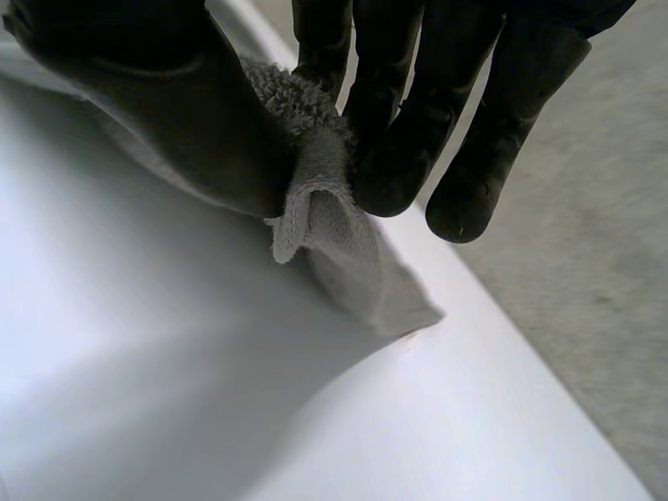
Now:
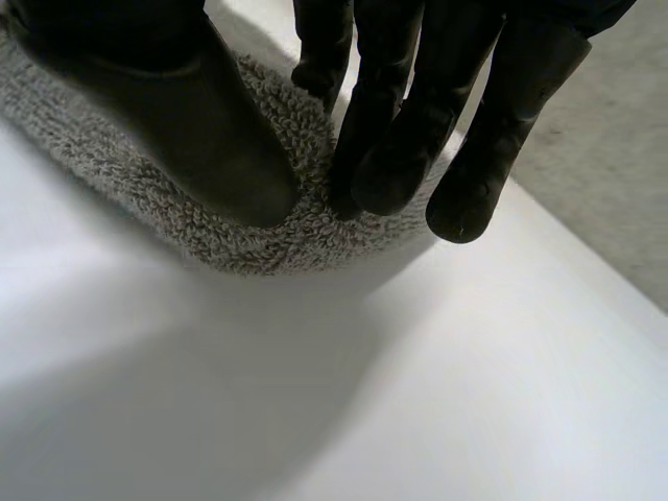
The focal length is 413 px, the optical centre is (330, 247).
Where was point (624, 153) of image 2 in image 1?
[534, 223]
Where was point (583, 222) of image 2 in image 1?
[495, 281]
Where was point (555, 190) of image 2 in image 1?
[474, 247]
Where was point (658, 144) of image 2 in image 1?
[561, 220]
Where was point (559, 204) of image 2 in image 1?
[476, 260]
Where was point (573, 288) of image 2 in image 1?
[451, 348]
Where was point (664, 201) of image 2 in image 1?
[562, 273]
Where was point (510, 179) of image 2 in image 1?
hidden
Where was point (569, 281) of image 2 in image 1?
[449, 341]
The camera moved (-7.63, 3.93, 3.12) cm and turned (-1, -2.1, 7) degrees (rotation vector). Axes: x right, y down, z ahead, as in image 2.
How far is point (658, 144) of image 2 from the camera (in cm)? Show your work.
Same point in image 1: (561, 220)
Lens distortion: small
With the camera's turn undone = (561, 220) rotated by (1, 2.1, -7) degrees = (576, 183)
Parallax in x = 576 − 658 = -82 px
Pixels from centre = 576 − 330 = 246 px
Depth = (focal length × move right − pixels from centre × move ahead) ÷ parallax = (413 × (-7.63) − 246 × 3.12) ÷ (-82) = (-3151.19 − 767.52) ÷ (-82) = -3918.71 ÷ (-82) = 47.8 cm
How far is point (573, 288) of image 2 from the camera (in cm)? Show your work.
Same point in image 1: (451, 348)
Lens distortion: small
With the camera's turn undone = (451, 348) rotated by (1, 2.1, -7) degrees = (478, 325)
Parallax in x = 478 − 573 = -95 px
Pixels from centre = 478 − 330 = 148 px
Depth = (focal length × move right − pixels from centre × move ahead) ÷ parallax = (413 × (-7.63) − 148 × 3.12) ÷ (-95) = (-3151.19 − 461.76) ÷ (-95) = -3612.95 ÷ (-95) = 38.0 cm
